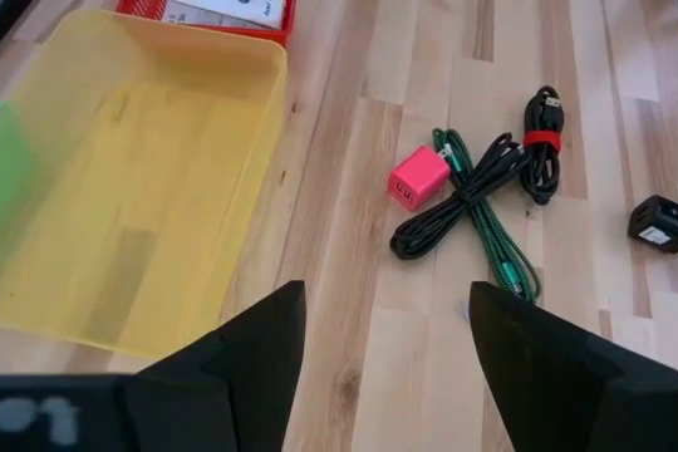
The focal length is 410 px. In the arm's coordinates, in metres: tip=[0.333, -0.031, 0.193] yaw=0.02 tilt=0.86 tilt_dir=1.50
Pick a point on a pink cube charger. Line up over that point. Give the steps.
Pink cube charger: pixel (417, 177)
Spot straight below the gripper: (342, 396)
Gap right in the image ≈ 0.055 m
Gap up in the image ≈ 0.158 m
Image right, in the arm's axes = (cos(yaw), sin(yaw)) = (cos(0.02), sin(0.02)) = (1.000, 0.020)
Image up, in the arm's axes = (-sin(yaw), cos(yaw)) = (-0.020, 1.000)
Move = gap right · image right + gap up · image up = 0.055 · (1.000, 0.020) + 0.158 · (-0.020, 1.000) = (0.052, 0.159) m
Target = tip + move = (0.333, -0.031) + (0.052, 0.159) = (0.385, 0.128) m
Distance to move = √(0.052² + 0.159²) = 0.167 m
Lined up before the move (within 0.02 m)? 0.167 ≥ 0.02, so no
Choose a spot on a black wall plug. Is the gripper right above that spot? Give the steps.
Black wall plug: pixel (666, 224)
Spot straight below the gripper: (342, 396)
Gap right in the image ≈ 0.257 m
Gap up in the image ≈ 0.125 m
Image right, in the arm's axes = (cos(yaw), sin(yaw)) = (cos(0.02), sin(0.02)) = (1.000, 0.020)
Image up, in the arm's axes = (-sin(yaw), cos(yaw)) = (-0.020, 1.000)
Move = gap right · image right + gap up · image up = 0.257 · (1.000, 0.020) + 0.125 · (-0.020, 1.000) = (0.255, 0.130) m
Target = tip + move = (0.333, -0.031) + (0.255, 0.130) = (0.588, 0.099) m
Distance to move = √(0.255² + 0.130²) = 0.286 m
Lined up (within 0.02 m)? 0.286 ≥ 0.02, so no
